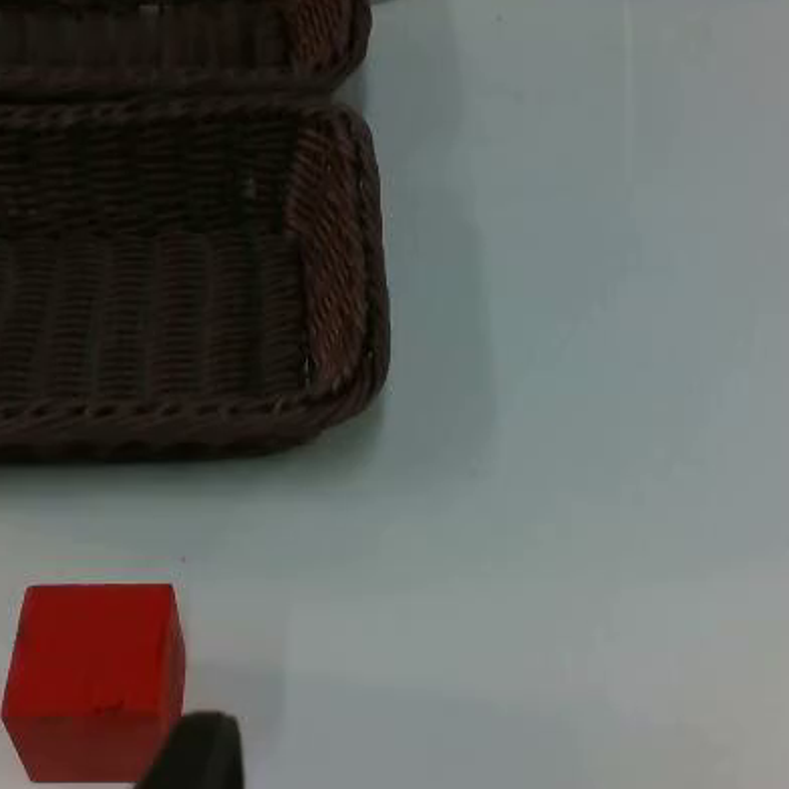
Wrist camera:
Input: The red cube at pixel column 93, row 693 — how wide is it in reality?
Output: 5.7 cm, roughly.
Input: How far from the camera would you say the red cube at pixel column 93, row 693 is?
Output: It's roughly 38.0 cm from the lens.
